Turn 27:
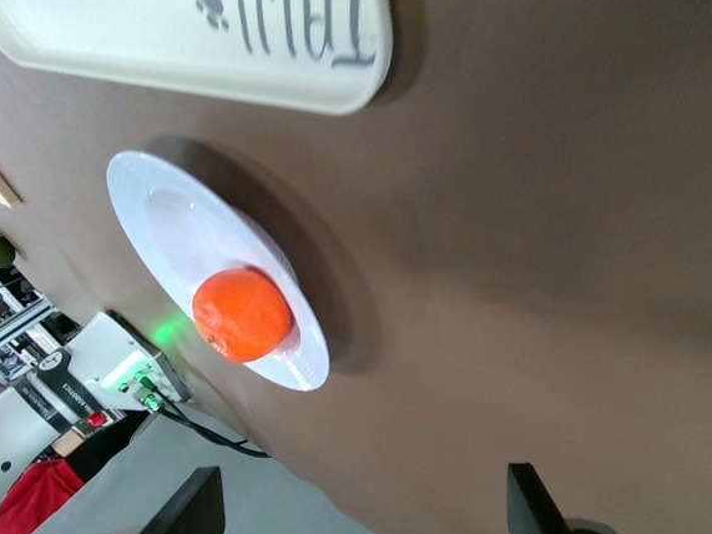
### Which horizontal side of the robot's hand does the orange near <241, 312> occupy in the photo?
left

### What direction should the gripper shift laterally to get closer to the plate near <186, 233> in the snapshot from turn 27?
left

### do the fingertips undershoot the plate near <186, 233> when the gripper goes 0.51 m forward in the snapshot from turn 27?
no

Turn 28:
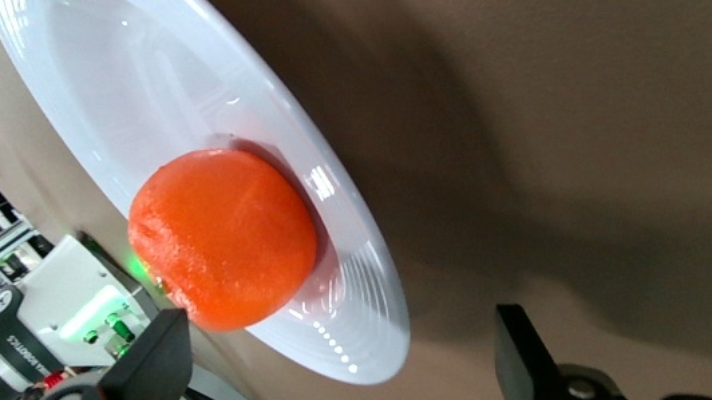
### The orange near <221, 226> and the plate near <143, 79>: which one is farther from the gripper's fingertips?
the plate

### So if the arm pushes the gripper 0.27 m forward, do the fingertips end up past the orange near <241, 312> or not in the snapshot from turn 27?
yes

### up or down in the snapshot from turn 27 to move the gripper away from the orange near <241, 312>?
down

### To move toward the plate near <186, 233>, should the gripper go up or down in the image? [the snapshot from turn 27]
up

